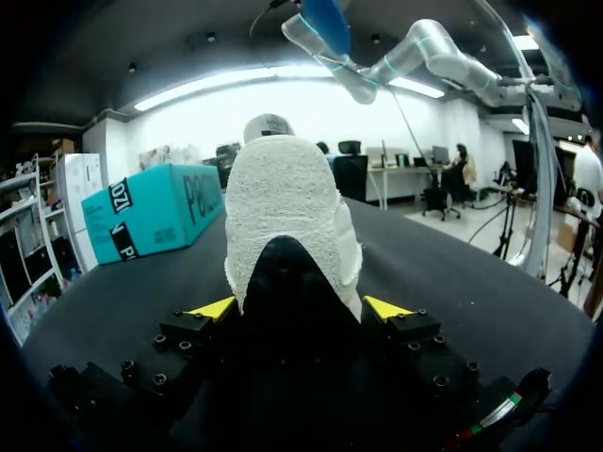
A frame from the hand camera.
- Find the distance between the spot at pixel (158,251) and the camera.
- 0.309 m
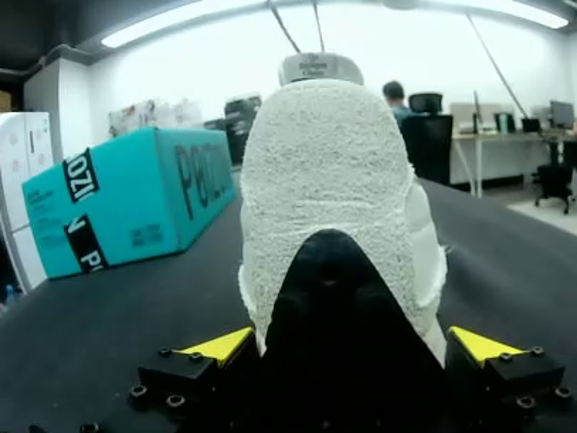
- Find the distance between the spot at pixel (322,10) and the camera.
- 2.779 m
